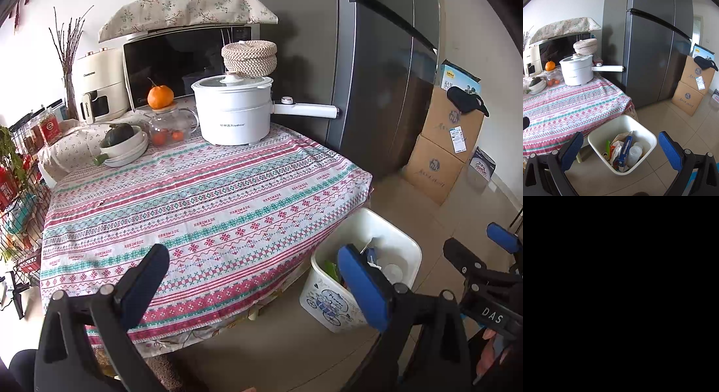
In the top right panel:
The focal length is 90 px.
<question>Checking: how far is the white trash bin at x=648, y=138 from my camera right now? Use millimeters.</question>
<answer>372</answer>
<question>What's the depth of the grey fridge at x=652, y=50 in this frame? Use millimeters.</question>
<answer>573</answer>
<question>Camera distance of the blue carton at x=625, y=151? Use millimeters.</question>
<answer>332</answer>
<question>The spot at pixel x=630, y=81 is it farther from camera than the spot at pixel x=670, y=124? Answer yes or no.</question>
<answer>no</answer>
